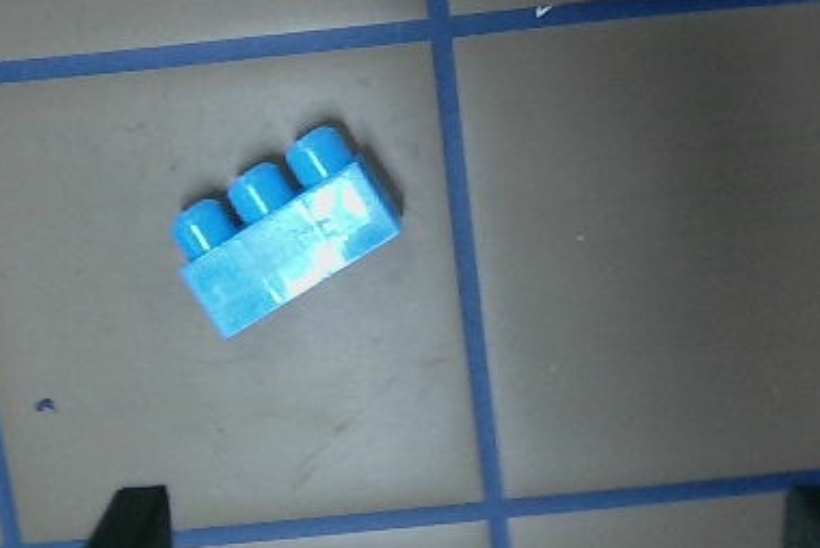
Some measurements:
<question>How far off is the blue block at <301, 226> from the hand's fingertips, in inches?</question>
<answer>About 11.4 in.</answer>
